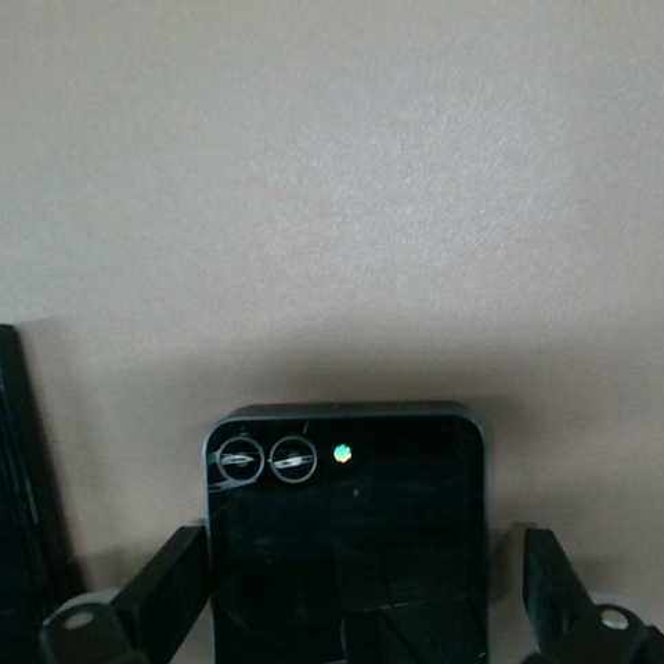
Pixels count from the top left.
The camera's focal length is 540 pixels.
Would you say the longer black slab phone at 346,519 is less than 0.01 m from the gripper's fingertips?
No
